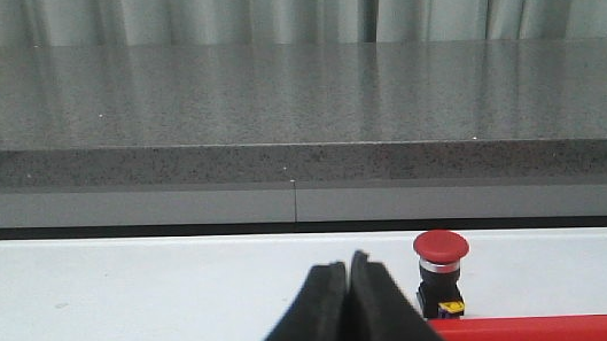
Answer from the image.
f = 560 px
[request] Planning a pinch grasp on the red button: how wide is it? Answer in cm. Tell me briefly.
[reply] 3.8 centimetres wide.
